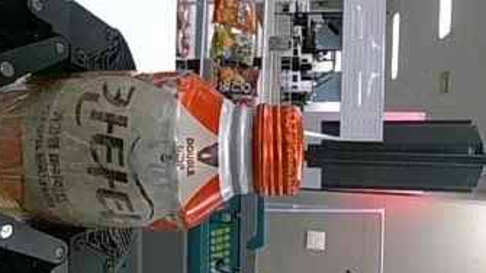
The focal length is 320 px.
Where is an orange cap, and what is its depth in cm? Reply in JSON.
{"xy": [279, 124], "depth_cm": 12.7}
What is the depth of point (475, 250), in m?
2.027
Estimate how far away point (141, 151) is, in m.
0.113
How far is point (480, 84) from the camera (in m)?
2.994
